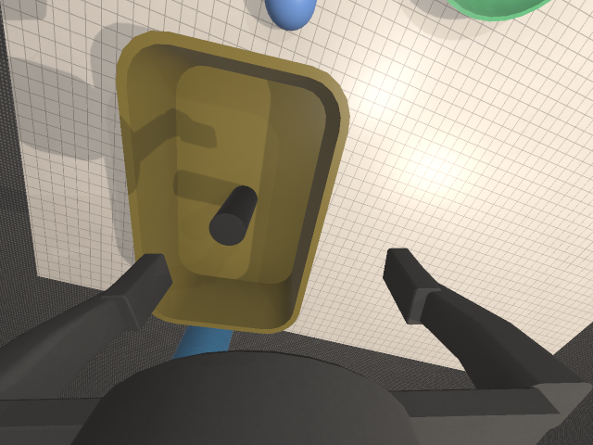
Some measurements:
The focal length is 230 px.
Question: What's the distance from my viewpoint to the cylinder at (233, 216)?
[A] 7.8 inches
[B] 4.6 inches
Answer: [A]

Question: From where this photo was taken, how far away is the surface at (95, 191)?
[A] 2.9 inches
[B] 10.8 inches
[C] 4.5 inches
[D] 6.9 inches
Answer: [B]

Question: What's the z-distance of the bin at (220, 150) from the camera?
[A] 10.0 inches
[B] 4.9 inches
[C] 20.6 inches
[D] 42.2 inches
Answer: [A]

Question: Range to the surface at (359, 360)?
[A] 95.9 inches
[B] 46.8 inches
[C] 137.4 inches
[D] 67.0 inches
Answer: [D]

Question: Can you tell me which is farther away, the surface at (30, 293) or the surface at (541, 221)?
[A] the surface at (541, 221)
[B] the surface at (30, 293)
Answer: [B]

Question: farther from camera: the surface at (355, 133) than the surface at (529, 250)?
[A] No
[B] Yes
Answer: [A]

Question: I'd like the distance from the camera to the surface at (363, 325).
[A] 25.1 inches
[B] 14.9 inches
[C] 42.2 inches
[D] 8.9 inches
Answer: [B]

